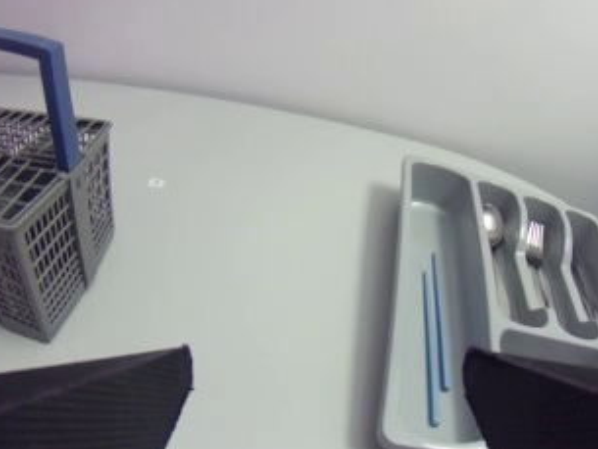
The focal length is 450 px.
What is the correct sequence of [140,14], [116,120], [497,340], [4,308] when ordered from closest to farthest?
1. [4,308]
2. [497,340]
3. [116,120]
4. [140,14]

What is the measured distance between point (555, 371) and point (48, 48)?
0.29 metres

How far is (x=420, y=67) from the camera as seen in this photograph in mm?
650

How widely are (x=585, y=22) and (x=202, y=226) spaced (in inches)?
25.39

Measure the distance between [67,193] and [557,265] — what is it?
507 mm

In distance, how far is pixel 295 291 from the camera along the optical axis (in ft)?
1.31

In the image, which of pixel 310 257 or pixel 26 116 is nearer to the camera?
pixel 26 116

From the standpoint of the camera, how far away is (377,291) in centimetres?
41.5

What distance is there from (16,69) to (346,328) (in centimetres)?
78.9

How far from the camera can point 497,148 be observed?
0.71 meters

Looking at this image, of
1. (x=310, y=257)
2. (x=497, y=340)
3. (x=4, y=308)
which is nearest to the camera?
(x=4, y=308)

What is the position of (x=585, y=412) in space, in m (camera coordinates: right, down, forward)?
(0.043, 0.028, 0.052)

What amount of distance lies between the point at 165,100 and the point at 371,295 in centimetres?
46.6

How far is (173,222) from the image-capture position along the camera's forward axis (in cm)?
44.3

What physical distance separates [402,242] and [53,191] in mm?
291

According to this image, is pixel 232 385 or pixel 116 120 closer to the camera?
pixel 232 385

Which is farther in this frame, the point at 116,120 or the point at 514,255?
the point at 116,120

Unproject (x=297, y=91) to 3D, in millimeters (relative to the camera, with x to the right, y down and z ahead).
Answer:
(-5, -216, 700)

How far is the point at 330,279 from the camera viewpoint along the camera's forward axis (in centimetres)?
41.7

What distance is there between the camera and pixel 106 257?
390 millimetres

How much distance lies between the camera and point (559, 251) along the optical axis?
468mm

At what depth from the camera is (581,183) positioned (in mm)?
723

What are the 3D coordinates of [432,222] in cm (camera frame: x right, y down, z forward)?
(16.1, -0.3, 52.3)
